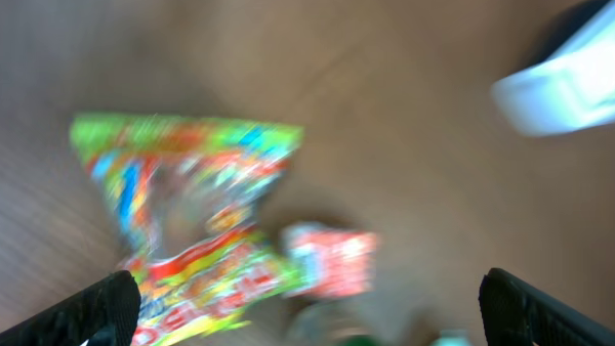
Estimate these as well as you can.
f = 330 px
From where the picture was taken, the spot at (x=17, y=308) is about 0.223 metres away.
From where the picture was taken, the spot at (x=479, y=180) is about 0.328 metres away.
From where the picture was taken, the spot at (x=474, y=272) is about 0.345 metres away.
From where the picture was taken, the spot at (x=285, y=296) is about 0.282 metres away.
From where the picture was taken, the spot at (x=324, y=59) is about 0.262 metres away.
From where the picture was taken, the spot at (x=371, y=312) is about 0.312 metres away.
